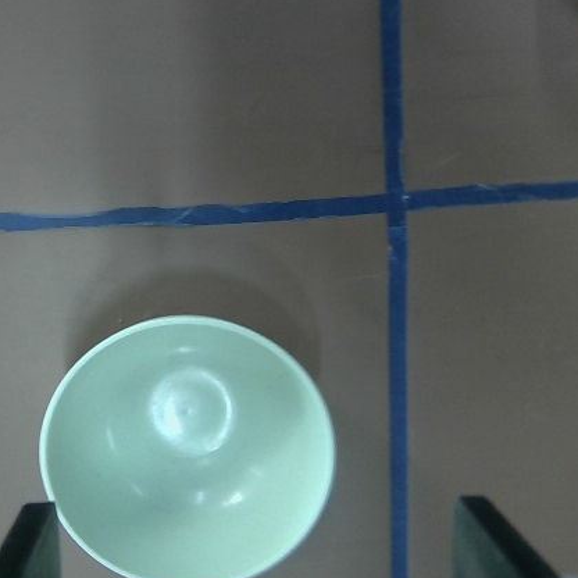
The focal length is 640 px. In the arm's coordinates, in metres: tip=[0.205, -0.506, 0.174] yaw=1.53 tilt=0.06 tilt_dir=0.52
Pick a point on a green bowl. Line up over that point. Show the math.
Green bowl: pixel (186, 436)
Spot straight below the gripper: (218, 349)
Error right in the picture ≈ -0.017 m
Error up in the picture ≈ -0.052 m
Picture right, in the arm's axes = (cos(yaw), sin(yaw)) = (cos(1.53), sin(1.53)) = (0.041, 0.999)
Picture up, in the arm's axes = (-sin(yaw), cos(yaw)) = (-0.999, 0.041)
Move = error right × picture right + error up × picture up = -0.017 × (0.041, 0.999) + (-0.052) × (-0.999, 0.041) = (0.051, -0.019) m
Goal = tip + move = (0.205, -0.506) + (0.051, -0.019) = (0.256, -0.525) m
Distance to move = √(0.051² + (-0.019)²) = 0.054 m
Lined up before the move (within 0.02 m)? 0.054 ≥ 0.02, so no
